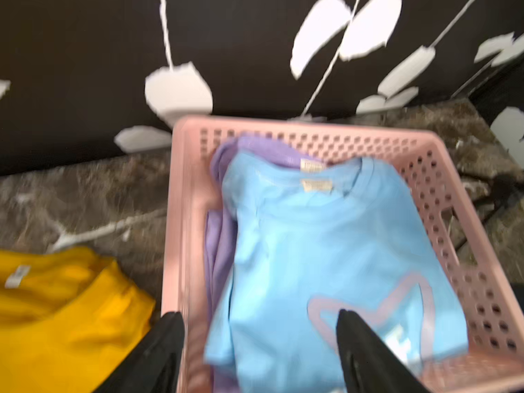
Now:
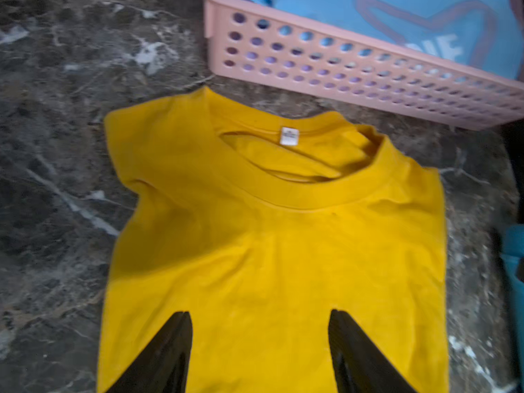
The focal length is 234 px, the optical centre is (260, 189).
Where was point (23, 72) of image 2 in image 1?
out of view
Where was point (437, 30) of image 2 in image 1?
[385, 324]
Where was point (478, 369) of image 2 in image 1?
out of view
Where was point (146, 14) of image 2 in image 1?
hidden
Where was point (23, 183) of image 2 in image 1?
out of view
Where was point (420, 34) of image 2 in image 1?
hidden
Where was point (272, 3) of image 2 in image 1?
[237, 358]
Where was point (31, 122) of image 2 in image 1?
out of view
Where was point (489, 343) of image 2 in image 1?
out of view
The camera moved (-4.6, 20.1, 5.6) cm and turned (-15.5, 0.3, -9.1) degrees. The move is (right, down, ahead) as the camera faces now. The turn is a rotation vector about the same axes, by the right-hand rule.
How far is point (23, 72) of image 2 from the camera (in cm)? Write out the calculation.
Same point in image 1: out of view, so can't triangulate
Estimated depth ≈ 16.8 cm
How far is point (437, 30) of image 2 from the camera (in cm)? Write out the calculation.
Same point in image 1: (385, 324)
Lens distortion: small, but non-square pixels can throw off triangulation
Estimated depth ≈ 19.5 cm
